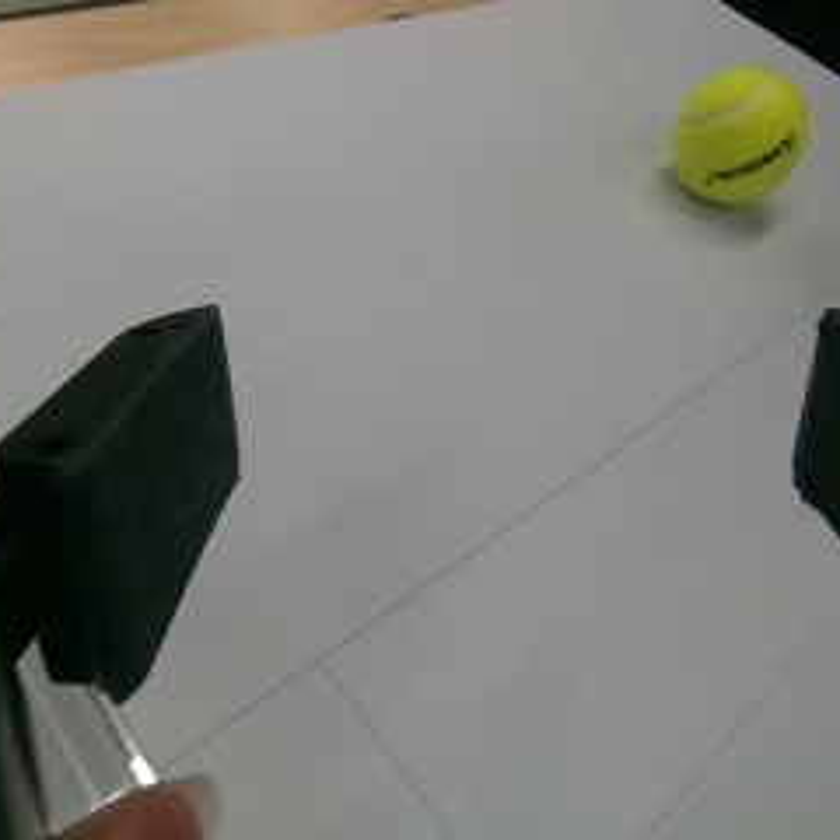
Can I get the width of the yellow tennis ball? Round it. About 6 centimeters, judging by the image.
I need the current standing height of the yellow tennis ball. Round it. It stands 6 centimeters high.
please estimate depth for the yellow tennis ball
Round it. The camera is 36 centimeters from the yellow tennis ball.
